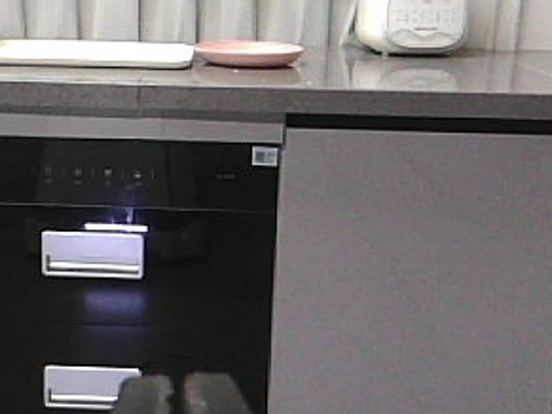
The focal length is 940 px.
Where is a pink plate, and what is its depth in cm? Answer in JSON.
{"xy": [241, 54], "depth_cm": 161.2}
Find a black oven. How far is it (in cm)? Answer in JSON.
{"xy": [86, 263], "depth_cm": 153.7}
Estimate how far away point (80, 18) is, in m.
2.06
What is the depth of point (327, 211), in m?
1.49
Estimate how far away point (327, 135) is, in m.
1.45
